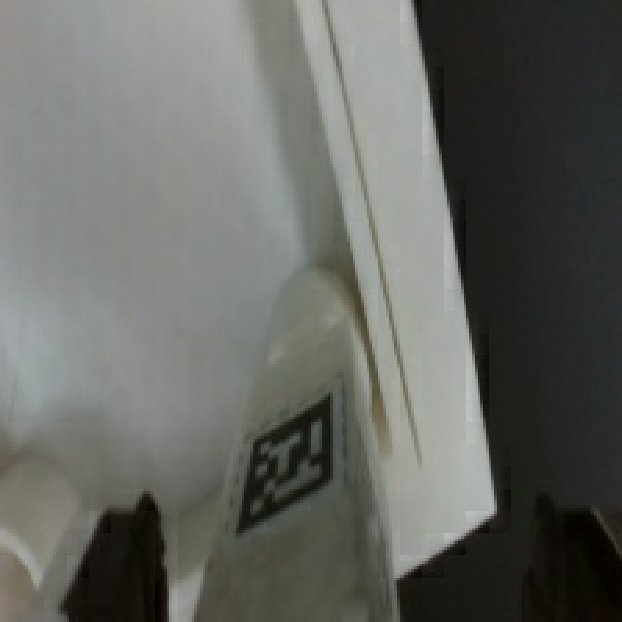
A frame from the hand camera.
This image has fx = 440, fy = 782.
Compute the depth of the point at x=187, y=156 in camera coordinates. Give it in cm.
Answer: 14.7 cm
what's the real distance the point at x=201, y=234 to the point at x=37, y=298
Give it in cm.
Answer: 6.0 cm
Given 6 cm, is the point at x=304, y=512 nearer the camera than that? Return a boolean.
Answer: false
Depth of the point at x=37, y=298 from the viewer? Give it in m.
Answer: 0.155 m
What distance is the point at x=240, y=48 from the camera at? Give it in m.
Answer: 0.140 m
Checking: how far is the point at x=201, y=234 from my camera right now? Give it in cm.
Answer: 15.2 cm
